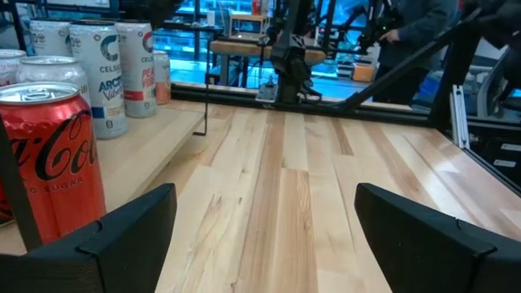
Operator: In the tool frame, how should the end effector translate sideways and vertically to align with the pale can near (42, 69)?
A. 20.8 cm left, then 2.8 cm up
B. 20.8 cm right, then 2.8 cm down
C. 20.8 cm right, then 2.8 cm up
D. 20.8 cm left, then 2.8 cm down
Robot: A.
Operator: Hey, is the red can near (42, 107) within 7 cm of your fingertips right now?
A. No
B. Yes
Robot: A.
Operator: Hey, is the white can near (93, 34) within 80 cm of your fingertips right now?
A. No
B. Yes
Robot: B.
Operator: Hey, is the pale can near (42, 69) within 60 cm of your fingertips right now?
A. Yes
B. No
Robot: A.
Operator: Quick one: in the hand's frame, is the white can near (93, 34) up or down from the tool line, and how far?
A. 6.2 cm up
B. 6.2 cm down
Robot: A.
